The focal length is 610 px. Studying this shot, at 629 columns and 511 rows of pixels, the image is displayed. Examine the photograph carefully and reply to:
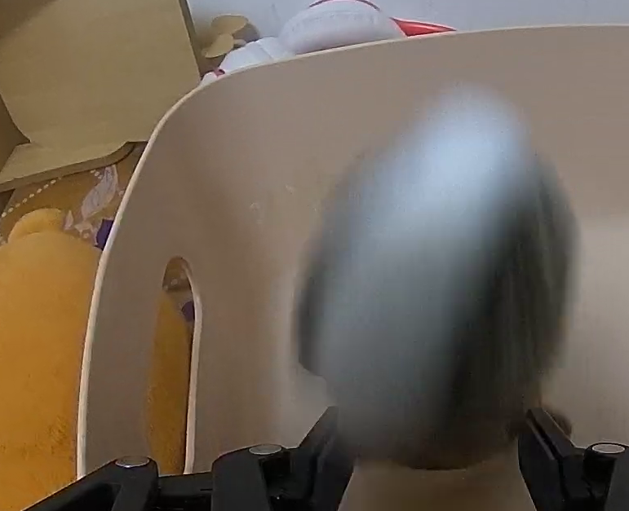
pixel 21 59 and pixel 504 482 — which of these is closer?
pixel 504 482

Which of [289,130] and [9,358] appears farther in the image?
[289,130]

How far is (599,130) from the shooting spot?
0.246 m

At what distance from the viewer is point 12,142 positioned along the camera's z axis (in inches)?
16.92

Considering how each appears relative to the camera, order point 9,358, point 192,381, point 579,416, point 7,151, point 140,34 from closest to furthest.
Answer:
point 9,358
point 192,381
point 579,416
point 140,34
point 7,151

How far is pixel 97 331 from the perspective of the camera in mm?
146

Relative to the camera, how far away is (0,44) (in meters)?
0.367

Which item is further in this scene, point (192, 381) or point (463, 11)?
point (463, 11)

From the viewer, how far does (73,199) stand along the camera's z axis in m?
0.392

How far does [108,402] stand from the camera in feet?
0.457

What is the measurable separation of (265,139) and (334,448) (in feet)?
0.514

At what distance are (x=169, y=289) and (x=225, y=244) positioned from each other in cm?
4.8

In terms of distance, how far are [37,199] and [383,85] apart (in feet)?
0.929

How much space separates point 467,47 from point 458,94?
0.021 m

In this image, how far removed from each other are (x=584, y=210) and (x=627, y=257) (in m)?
0.033

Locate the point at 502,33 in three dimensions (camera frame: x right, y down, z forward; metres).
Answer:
(0.071, -0.088, 0.219)

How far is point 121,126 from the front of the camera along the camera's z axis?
1.296 feet

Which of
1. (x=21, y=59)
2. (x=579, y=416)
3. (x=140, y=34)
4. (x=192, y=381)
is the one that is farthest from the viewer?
(x=21, y=59)

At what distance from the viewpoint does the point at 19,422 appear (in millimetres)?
154

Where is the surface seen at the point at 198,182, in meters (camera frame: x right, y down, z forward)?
(-0.044, -0.027, 0.228)

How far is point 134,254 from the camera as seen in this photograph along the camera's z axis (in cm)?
17.7

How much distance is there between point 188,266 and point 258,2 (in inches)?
9.51

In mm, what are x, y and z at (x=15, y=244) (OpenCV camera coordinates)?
(-107, -5, 197)
